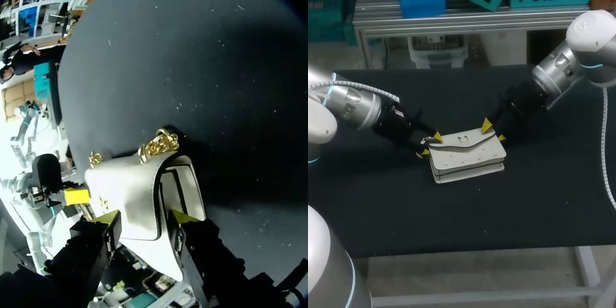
Depth of the bag located at (131,186) from the viewer, in inches? Answer: 4.2
Depth of the spot at pixel (38,167) from the viewer, in inches? Answer: 7.8
Depth of the spot at pixel (218,78) from the viewer, in inches? Answer: 3.0
Depth of the spot at pixel (79,173) from the viewer, in inches? Answer: 23.6
Depth of the spot at pixel (108,172) from the viewer, in inches? Answer: 5.6
